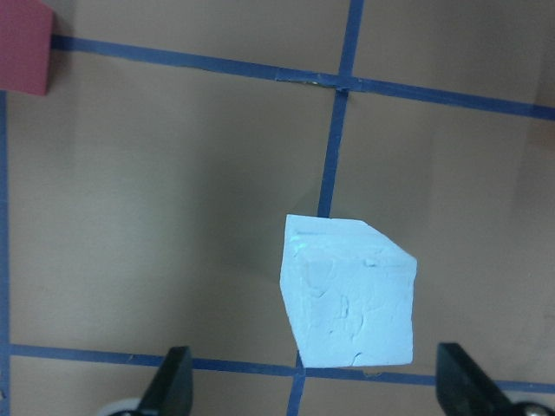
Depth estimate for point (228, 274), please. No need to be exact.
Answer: 34 centimetres
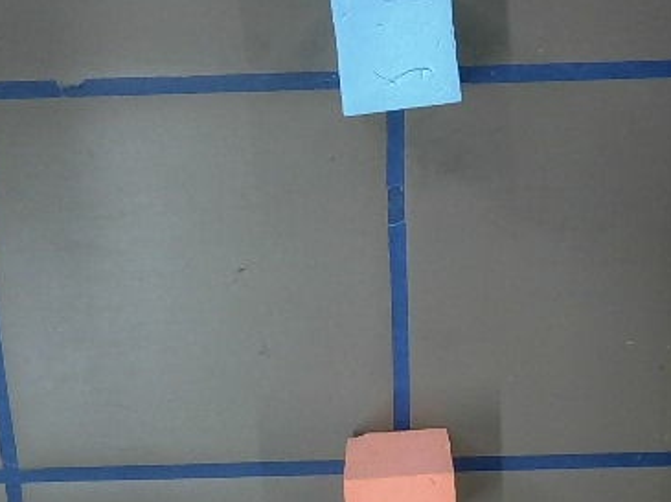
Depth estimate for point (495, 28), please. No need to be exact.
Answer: 46 centimetres
